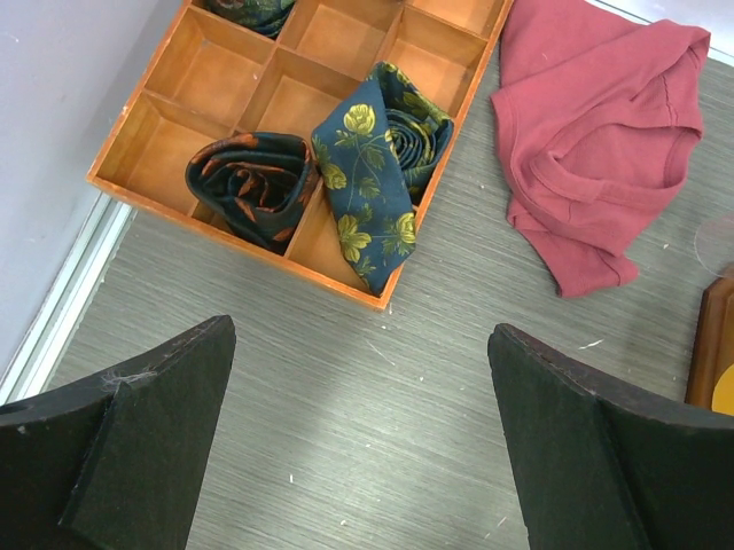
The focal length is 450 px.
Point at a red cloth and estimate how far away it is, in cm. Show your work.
Pixel: (600, 125)
Edges: (498, 134), (685, 169)
Span in the image = sqrt((685 - 498)^2 + (169 - 134)^2) = 190 px
Physical span: about 18.4 cm
Distance from the camera = focal length * physical span / span in the image = 450 * 18.4 / 190 = 43.6 cm
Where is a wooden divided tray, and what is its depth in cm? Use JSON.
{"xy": [218, 80], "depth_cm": 41.7}
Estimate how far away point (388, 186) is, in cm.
35.0
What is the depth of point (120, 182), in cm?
38.7
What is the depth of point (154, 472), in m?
0.095
